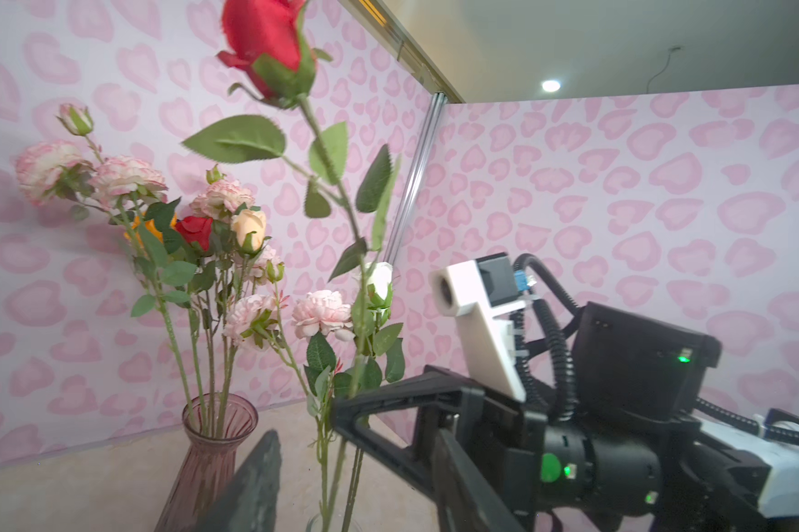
Q: Left or right: which way must the jaws travel to line up with the pink rose near [45, 158]?
A: left
Q: Gripper-frame vertical error to the pink rose near [45, 158]? In inches, please.
A: up by 1.7 inches
